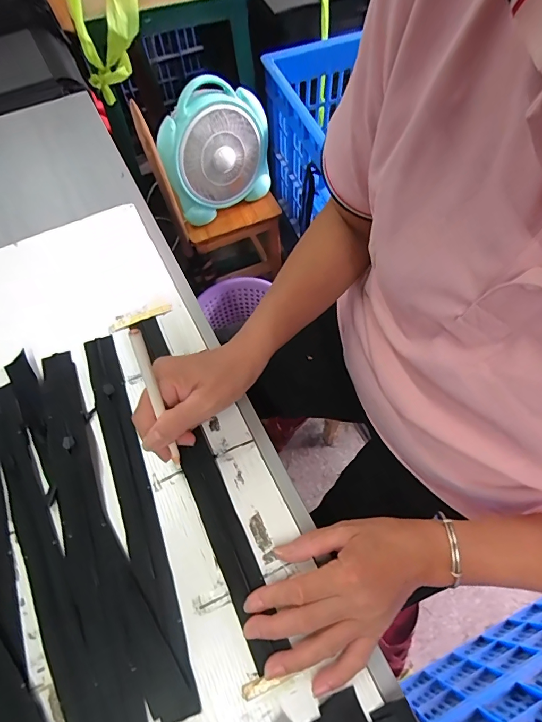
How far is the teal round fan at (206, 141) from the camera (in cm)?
85.8
